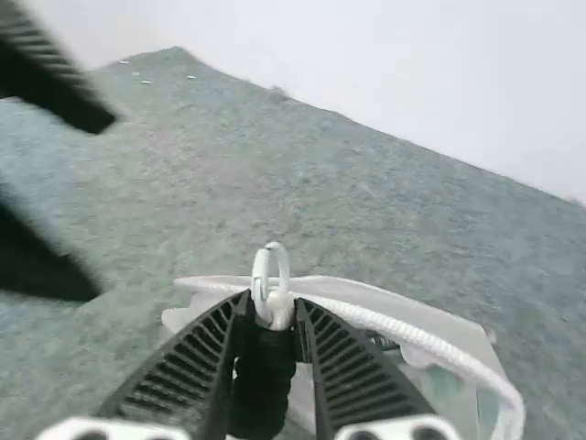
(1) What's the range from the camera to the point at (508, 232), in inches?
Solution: 14.9 inches
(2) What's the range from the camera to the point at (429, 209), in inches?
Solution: 15.4 inches
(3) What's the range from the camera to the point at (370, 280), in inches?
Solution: 12.9 inches
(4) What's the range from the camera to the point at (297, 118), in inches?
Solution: 19.6 inches
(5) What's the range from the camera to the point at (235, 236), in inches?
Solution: 14.0 inches
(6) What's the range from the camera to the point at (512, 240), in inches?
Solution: 14.6 inches
